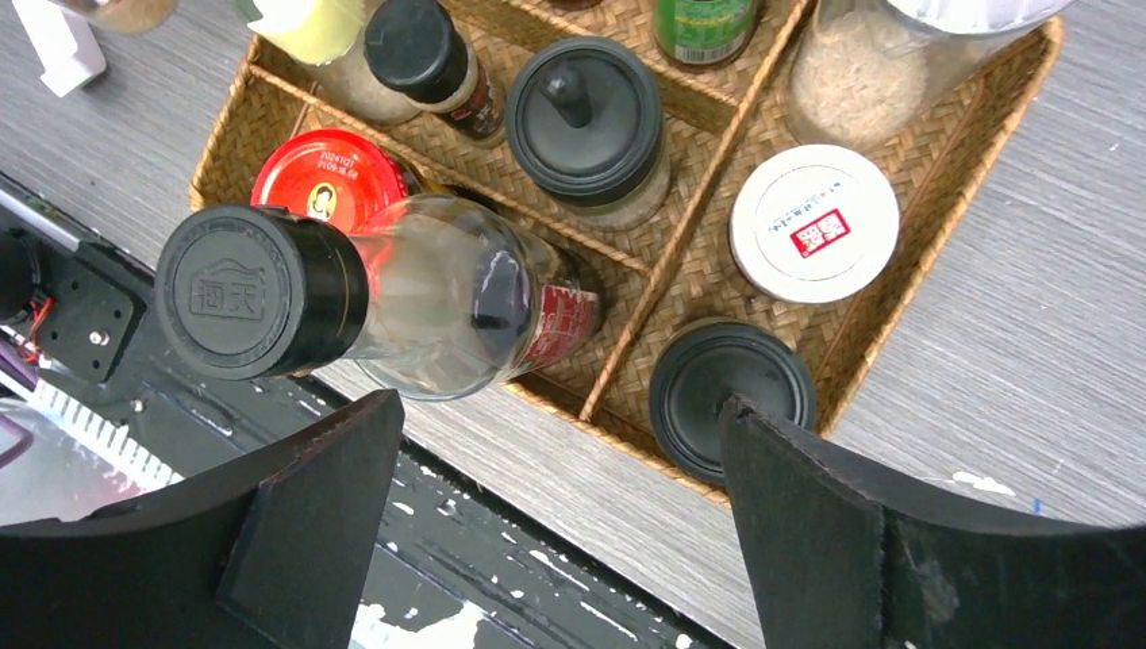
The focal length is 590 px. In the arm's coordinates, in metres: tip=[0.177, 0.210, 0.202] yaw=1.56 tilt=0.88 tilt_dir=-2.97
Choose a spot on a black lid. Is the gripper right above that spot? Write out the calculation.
Black lid: at (260, 273)
Where the gripper would land: (616, 366)
Gap right in the image ~ -0.037 m
Gap up in the image ~ 0.029 m
Image right, in the arm's axes = (cos(yaw), sin(yaw)) = (cos(1.56), sin(1.56)) = (0.011, 1.000)
Image up, in the arm's axes = (-sin(yaw), cos(yaw)) = (-1.000, 0.011)
Move = gap right * image right + gap up * image up = -0.037 * (0.011, 1.000) + 0.029 * (-1.000, 0.011) = (-0.029, -0.037) m
Target = tip + move = (0.177, 0.210) + (-0.029, -0.037) = (0.148, 0.173) m
Length of the move = sqrt((-0.029)**2 + (-0.037)**2) = 0.047 m
Lined up (within 0.02 m)? 0.047 >= 0.02, so no
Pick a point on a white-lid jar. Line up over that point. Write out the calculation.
White-lid jar: at (814, 226)
Where the gripper would land: (616, 366)
Gap right in the image ~ 0.080 m
Gap up in the image ~ 0.058 m
Image right, in the arm's axes = (cos(yaw), sin(yaw)) = (cos(1.56), sin(1.56)) = (0.011, 1.000)
Image up, in the arm's axes = (-sin(yaw), cos(yaw)) = (-1.000, 0.011)
Move = gap right * image right + gap up * image up = 0.080 * (0.011, 1.000) + 0.058 * (-1.000, 0.011) = (-0.057, 0.081) m
Target = tip + move = (0.177, 0.210) + (-0.057, 0.081) = (0.120, 0.291) m
Length of the move = sqrt((-0.057)**2 + 0.081**2) = 0.099 m
Lined up before the move (within 0.02 m)? 0.099 >= 0.02, so no
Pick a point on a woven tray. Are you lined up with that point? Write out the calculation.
Woven tray: at (666, 267)
Where the gripper would land: (616, 366)
Gap right in the image ~ 0.022 m
Gap up in the image ~ 0.047 m
Image right, in the arm's axes = (cos(yaw), sin(yaw)) = (cos(1.56), sin(1.56)) = (0.011, 1.000)
Image up, in the arm's axes = (-sin(yaw), cos(yaw)) = (-1.000, 0.011)
Move = gap right * image right + gap up * image up = 0.022 * (0.011, 1.000) + 0.047 * (-1.000, 0.011) = (-0.047, 0.023) m
Target = tip + move = (0.177, 0.210) + (-0.047, 0.023) = (0.130, 0.233) m
Length of the move = sqrt((-0.047)**2 + 0.023**2) = 0.052 m
Lined up (within 0.02 m)? 0.052 >= 0.02, so no
